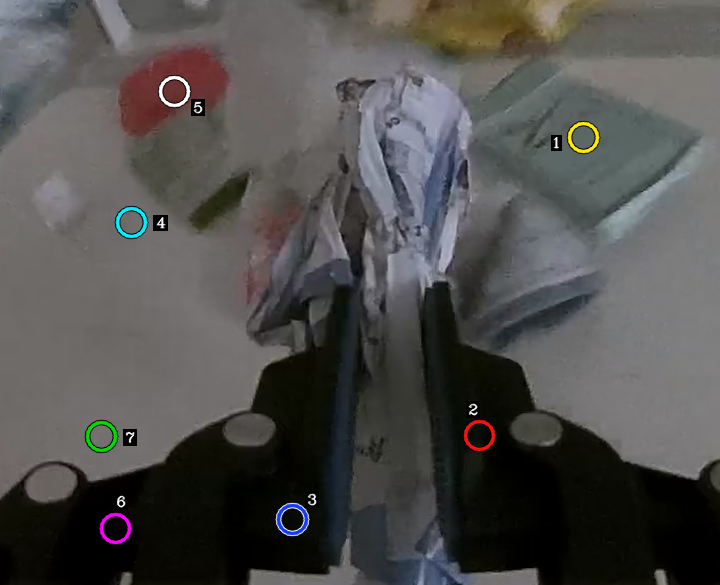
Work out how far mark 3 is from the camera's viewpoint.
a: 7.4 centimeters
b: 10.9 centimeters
a
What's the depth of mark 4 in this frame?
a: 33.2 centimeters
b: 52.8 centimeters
a
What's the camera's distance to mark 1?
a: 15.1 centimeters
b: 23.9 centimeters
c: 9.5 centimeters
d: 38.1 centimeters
b
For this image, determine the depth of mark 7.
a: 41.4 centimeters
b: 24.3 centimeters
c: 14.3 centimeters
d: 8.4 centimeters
b
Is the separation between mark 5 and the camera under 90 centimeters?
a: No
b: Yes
b
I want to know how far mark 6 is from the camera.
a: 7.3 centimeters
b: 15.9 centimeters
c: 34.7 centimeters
a
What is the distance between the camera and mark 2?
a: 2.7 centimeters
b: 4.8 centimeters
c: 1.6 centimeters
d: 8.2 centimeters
d
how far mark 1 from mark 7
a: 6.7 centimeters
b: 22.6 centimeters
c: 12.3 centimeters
b
